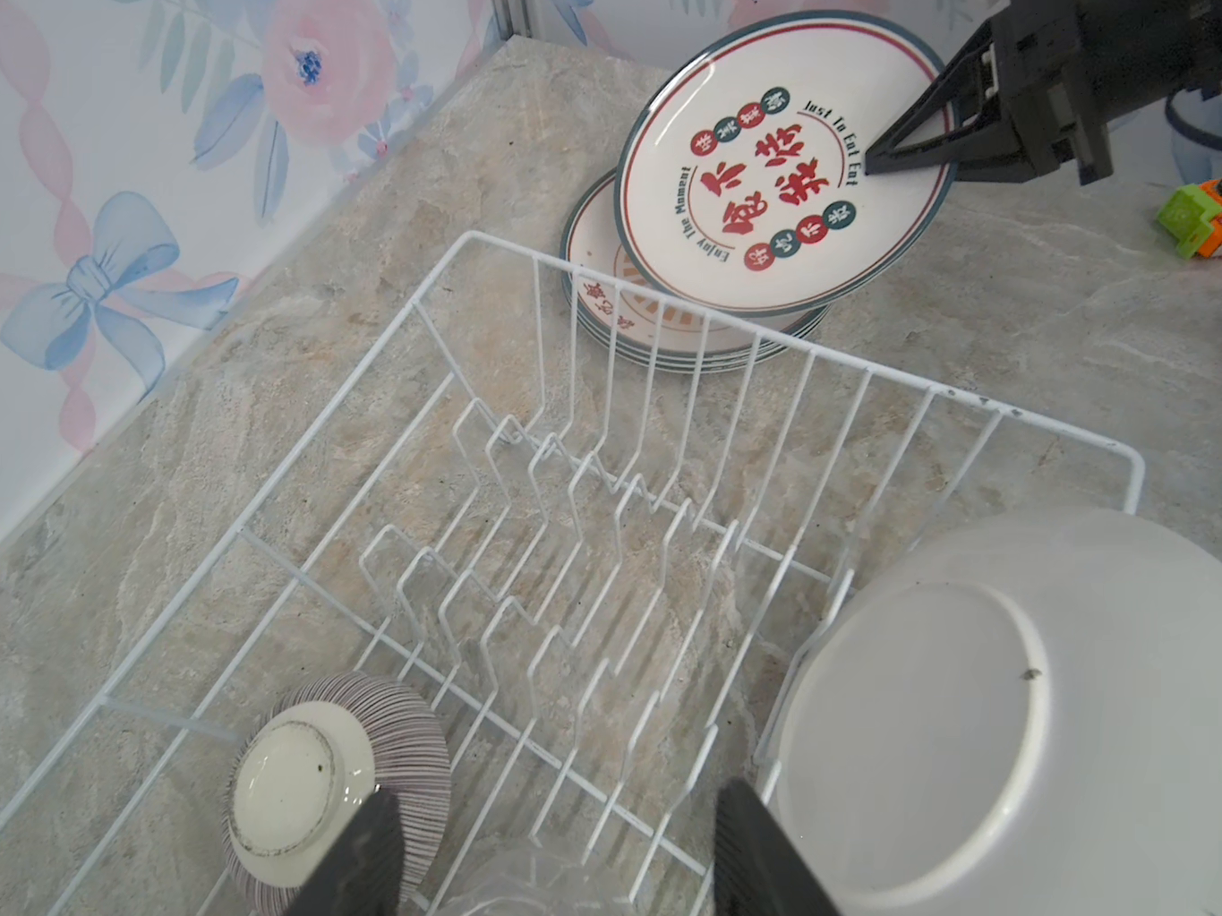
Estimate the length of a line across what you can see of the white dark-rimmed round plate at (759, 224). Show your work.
Actual size ≈ 19.0 cm
Edge pixels: (764, 22), (798, 311)
Size in the image = sqrt((798 - 764)^2 + (311 - 22)^2) = 291 px
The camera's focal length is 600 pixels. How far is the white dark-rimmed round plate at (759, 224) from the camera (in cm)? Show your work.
Distance = focal length * actual size / size in the image = 600 * 19.0 / 291 = 39.2 cm
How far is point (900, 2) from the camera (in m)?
0.48
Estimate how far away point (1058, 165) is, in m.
0.31
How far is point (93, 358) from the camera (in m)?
0.48
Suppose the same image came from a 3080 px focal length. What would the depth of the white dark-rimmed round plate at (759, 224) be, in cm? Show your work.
Distance = focal length * actual size / size in the image = 3080 * 19.0 / 291 = 201.1 cm
